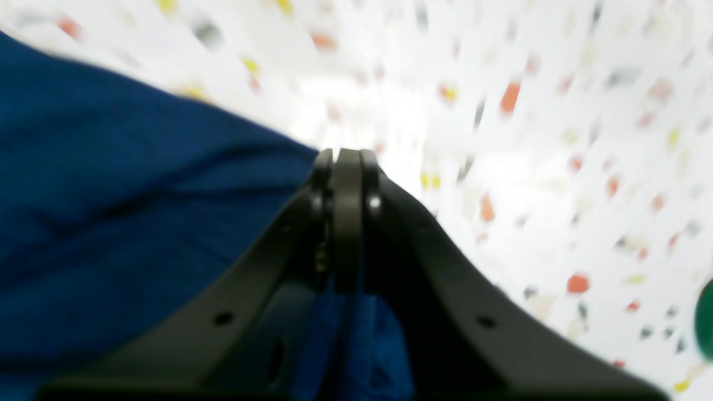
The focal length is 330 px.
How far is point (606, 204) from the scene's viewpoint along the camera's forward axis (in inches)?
7.11

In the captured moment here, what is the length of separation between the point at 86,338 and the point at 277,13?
0.597 feet

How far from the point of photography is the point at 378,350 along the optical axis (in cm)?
15.4

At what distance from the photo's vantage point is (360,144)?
0.558 feet

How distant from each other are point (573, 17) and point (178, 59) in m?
0.208

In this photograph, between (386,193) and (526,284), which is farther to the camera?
(526,284)

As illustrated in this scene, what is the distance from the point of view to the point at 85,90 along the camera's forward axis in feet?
0.508

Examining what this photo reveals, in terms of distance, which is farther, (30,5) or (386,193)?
(30,5)

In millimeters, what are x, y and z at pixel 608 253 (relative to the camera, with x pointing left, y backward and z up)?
(-137, -180, -29)

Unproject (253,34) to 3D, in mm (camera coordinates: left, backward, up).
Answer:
(52, -165, 83)

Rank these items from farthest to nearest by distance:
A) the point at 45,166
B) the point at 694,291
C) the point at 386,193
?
the point at 694,291
the point at 45,166
the point at 386,193

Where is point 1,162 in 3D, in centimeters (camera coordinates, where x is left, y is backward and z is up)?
(16.6, -15.1, 1.8)

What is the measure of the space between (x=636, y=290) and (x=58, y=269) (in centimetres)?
29.6

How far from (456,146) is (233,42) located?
4.89 inches

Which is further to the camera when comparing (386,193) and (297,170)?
(297,170)

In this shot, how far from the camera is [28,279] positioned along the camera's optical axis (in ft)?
0.496

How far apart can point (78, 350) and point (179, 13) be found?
16.9 centimetres

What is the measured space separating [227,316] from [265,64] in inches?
5.54

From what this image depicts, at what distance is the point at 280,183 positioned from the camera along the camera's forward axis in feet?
0.540

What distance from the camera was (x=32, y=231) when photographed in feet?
0.484

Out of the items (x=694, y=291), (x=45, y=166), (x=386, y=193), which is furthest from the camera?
(x=694, y=291)

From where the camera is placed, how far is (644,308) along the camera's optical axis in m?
0.181

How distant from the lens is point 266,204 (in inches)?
6.50
